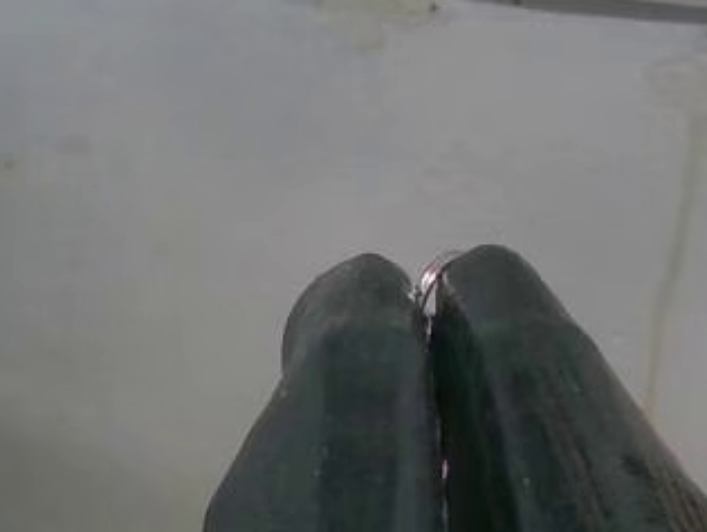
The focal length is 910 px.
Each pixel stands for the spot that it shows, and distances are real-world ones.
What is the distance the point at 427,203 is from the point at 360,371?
586 mm

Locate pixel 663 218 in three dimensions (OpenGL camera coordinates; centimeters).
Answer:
(20.1, 3.1, -59.5)

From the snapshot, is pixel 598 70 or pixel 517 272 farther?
pixel 598 70

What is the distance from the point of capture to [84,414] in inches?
33.81

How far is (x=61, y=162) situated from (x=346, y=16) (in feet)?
0.97

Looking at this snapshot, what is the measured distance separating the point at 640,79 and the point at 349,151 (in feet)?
0.68

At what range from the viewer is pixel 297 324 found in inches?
3.50

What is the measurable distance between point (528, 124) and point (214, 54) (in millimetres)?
238

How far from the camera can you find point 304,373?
0.07m

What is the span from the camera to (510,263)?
0.300 ft

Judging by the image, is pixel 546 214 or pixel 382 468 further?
pixel 546 214

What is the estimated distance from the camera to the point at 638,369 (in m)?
0.64

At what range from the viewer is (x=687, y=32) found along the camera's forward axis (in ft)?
1.78

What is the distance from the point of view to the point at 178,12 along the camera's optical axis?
0.67 metres

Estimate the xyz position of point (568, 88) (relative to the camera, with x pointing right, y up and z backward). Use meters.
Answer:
(0.138, 0.114, -0.584)

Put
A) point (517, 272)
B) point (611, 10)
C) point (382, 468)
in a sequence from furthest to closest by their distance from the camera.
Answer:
point (611, 10)
point (517, 272)
point (382, 468)

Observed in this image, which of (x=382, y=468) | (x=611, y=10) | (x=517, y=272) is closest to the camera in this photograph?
(x=382, y=468)

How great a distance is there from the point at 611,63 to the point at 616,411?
0.54 m

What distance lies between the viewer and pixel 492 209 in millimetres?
638

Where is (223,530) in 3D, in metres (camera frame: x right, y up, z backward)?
(-0.009, -0.018, -0.063)

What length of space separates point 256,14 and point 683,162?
30.8 centimetres

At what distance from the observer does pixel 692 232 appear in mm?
591
